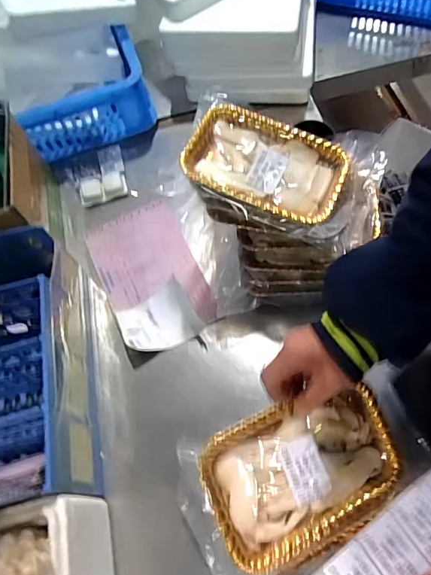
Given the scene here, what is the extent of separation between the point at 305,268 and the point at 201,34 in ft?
1.368

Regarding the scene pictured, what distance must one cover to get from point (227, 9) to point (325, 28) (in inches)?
9.43

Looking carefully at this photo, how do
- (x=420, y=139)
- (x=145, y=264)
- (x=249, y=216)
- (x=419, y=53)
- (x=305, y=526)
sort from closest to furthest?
(x=305, y=526) → (x=249, y=216) → (x=145, y=264) → (x=419, y=53) → (x=420, y=139)

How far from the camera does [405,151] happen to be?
48.55 inches

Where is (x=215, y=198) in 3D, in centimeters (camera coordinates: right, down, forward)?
(0.7, -10.7, 53.4)

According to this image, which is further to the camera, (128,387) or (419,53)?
(419,53)

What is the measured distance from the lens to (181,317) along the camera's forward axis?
0.628 meters

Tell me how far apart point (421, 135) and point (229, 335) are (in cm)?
98.1

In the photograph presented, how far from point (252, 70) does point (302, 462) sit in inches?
25.03

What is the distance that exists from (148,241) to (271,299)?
0.232 m

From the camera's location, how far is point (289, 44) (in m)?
0.689

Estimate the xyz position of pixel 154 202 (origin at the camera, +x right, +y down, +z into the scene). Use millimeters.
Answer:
(-89, -138, 737)

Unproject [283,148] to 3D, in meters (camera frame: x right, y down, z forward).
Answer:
(0.092, -0.173, 0.539)

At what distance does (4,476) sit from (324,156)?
1.604 ft

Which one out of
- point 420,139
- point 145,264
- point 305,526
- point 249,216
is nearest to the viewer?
point 305,526

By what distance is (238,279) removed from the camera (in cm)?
59.2

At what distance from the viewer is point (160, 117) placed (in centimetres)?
82.7

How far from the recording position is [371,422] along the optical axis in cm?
43.1

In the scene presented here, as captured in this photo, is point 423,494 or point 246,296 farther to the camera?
point 246,296

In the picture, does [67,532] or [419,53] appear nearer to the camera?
[67,532]

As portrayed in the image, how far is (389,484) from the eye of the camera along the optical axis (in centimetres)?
40.4

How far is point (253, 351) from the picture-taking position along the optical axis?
0.582m

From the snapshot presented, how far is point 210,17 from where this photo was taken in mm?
743
